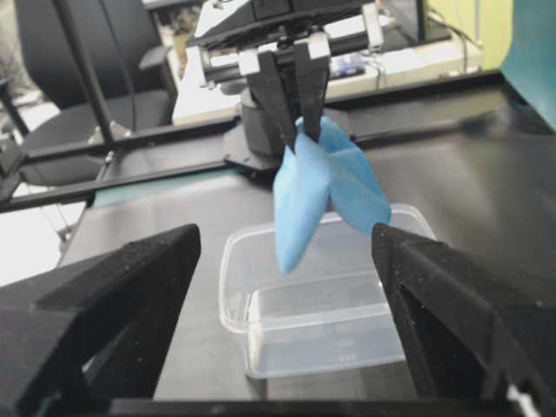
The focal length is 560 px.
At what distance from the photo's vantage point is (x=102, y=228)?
693 millimetres

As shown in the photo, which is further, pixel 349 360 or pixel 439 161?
pixel 439 161

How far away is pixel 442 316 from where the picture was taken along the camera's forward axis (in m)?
0.102

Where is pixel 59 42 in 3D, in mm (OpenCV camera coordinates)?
(-614, -499, 1612)

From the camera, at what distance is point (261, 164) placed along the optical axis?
2.387 ft

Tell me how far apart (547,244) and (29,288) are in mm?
555

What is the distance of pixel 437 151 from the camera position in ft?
2.351

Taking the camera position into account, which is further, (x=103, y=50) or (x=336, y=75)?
(x=103, y=50)

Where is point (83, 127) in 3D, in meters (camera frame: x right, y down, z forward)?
(-0.546, -0.256, 1.617)

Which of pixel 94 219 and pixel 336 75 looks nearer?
pixel 94 219

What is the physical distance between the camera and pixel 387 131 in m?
0.772

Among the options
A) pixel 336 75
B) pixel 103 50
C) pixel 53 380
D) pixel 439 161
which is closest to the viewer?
pixel 53 380

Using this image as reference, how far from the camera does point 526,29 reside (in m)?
0.749

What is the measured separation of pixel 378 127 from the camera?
0.792 metres

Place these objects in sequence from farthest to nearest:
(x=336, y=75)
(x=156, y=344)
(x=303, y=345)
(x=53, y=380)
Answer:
(x=336, y=75), (x=303, y=345), (x=156, y=344), (x=53, y=380)

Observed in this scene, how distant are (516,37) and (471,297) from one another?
2.640 ft

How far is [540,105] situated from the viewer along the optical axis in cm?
74.3

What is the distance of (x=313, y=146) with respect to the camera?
14.91 inches

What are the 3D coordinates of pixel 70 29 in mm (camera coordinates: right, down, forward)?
(-273, -252, 757)

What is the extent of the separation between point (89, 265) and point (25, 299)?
20mm

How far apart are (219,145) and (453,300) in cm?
75.4

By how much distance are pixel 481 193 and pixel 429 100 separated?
0.837ft
